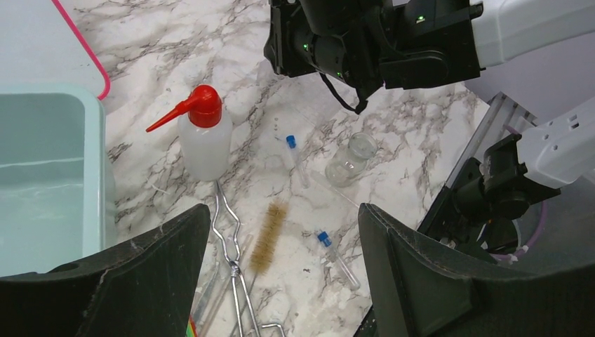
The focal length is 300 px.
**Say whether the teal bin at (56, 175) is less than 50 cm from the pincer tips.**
Yes

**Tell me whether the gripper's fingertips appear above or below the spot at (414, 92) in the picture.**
Below

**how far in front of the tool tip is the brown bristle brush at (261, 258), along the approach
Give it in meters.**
Approx. 0.079 m

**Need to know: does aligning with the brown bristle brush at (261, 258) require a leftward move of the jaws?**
Yes

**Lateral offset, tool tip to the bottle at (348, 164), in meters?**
0.072 m to the right

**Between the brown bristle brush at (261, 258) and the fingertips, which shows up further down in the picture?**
The brown bristle brush at (261, 258)

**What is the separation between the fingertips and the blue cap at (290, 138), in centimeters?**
Approx. 31.9 cm

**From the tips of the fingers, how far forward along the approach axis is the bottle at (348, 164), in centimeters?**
Approx. 18.5 cm

